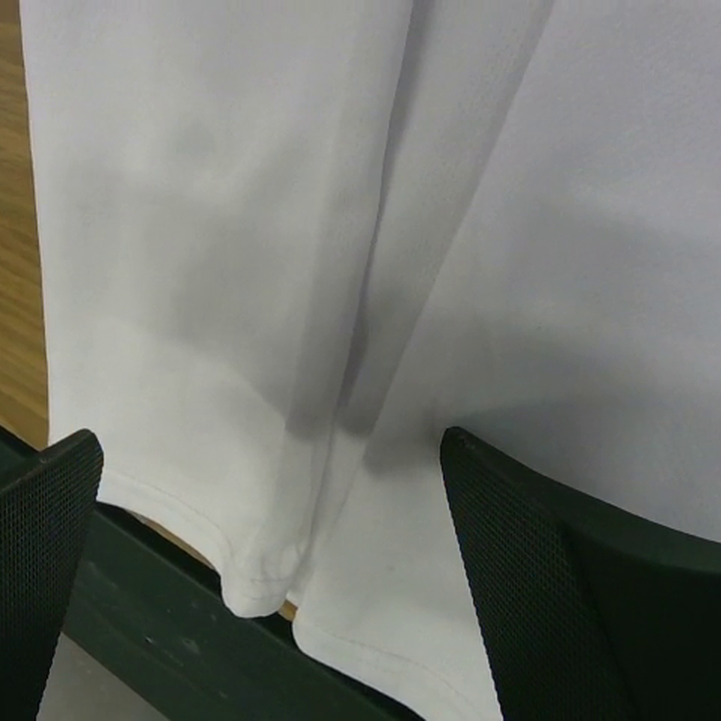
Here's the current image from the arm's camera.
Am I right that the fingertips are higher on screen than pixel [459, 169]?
No
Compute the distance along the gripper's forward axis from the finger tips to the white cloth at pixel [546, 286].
About 0.3 in
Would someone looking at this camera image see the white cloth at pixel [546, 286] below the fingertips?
No
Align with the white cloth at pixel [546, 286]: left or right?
Right
